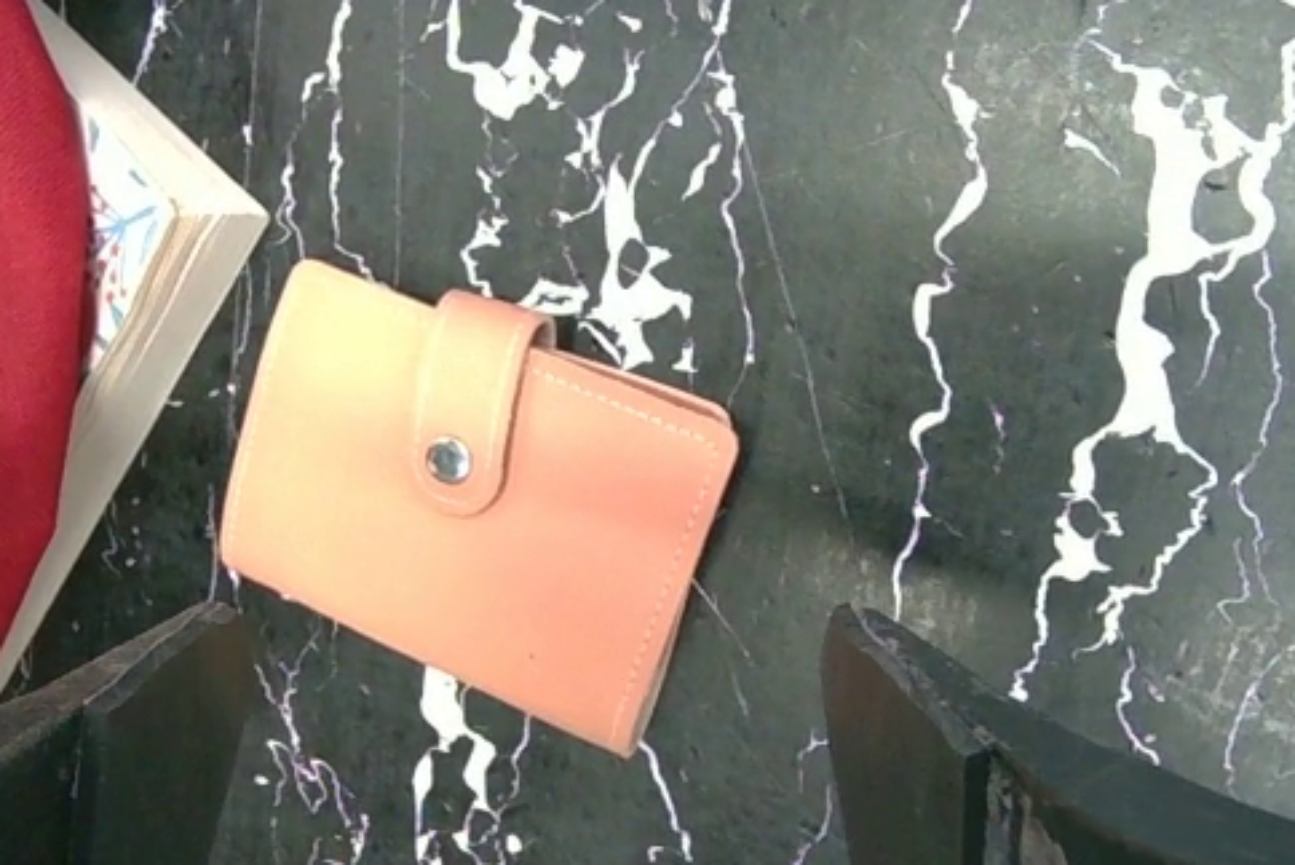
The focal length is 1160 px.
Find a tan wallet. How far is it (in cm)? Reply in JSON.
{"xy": [474, 488], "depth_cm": 23.2}
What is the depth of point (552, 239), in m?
0.241
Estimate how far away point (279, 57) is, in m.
0.256
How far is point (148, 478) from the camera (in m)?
0.294
